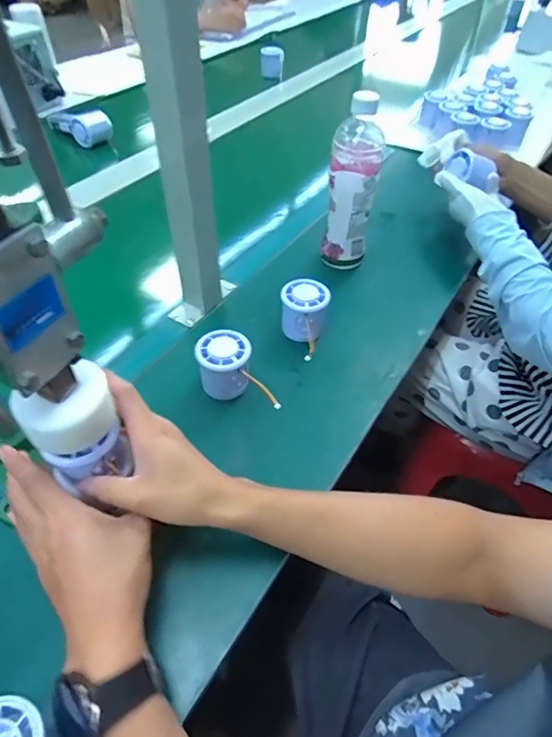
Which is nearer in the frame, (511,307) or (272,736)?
(511,307)

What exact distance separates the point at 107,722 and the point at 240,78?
175.4 centimetres

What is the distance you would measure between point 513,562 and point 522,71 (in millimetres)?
1676

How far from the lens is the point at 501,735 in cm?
33.4

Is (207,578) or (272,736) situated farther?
(272,736)

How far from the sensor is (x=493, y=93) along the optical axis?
1.010m

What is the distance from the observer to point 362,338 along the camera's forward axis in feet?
1.869

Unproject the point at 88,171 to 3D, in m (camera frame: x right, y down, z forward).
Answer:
(-0.416, -0.437, 1.031)

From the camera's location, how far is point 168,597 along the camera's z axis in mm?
392

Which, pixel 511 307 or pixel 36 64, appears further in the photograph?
pixel 36 64

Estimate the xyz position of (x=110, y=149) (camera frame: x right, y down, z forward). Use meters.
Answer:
(-0.340, -0.448, 0.952)

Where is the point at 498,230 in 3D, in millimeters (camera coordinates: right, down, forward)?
(289, -179, 604)

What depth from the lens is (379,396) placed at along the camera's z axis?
21.03 inches

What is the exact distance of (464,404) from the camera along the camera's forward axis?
0.727 metres

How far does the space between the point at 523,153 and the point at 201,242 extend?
1.413m

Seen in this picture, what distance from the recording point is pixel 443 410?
0.768 m

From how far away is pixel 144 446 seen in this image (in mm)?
346

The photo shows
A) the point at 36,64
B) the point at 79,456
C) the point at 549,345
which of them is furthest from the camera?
the point at 36,64

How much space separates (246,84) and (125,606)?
5.504ft

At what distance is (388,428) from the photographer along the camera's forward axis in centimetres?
101.8

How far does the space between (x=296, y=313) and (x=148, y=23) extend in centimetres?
30.0

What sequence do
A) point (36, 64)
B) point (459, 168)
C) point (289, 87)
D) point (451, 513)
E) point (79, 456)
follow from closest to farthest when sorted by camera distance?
point (79, 456) < point (451, 513) < point (459, 168) < point (36, 64) < point (289, 87)

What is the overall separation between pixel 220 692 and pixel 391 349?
63.6cm
